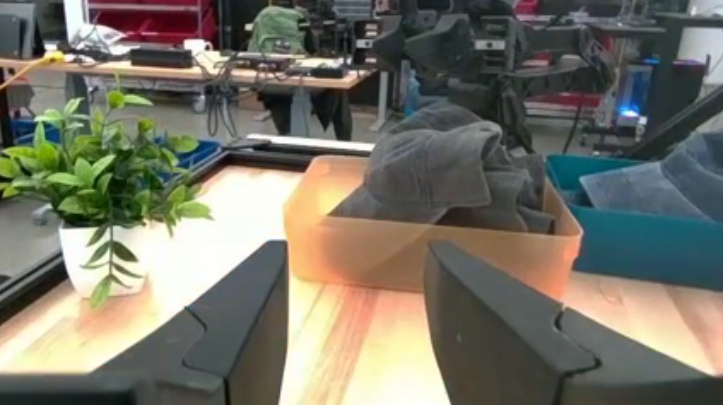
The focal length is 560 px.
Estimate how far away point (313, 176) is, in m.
0.593
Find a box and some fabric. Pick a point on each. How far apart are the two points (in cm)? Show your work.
Box: pixel (356, 252), depth ≈ 48.5 cm
Fabric: pixel (446, 178), depth ≈ 45.7 cm
Gap across the image ≈ 9.7 cm
Depth gap = 48.5 − 45.7 = 2.8 cm
Distance = √(gap across the image² + depth gap²) = √(9.7² + 2.8²) = 10.1 cm
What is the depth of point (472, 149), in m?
0.451
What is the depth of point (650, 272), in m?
0.502
